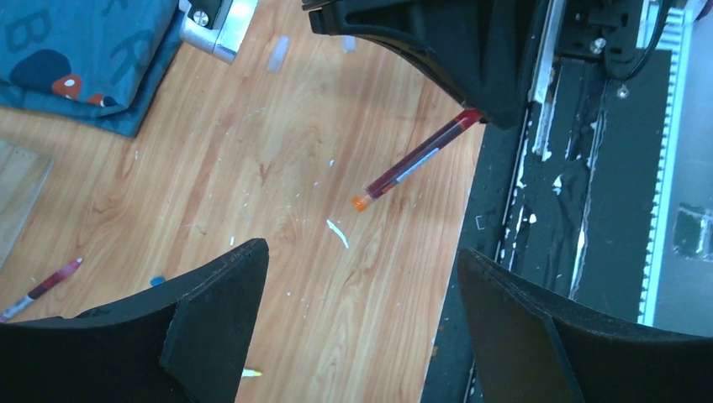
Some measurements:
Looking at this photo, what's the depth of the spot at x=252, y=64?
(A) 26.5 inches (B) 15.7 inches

(B)

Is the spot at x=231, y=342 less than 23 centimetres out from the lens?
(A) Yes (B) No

(A)

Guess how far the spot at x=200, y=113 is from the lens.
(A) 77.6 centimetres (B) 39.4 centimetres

(B)

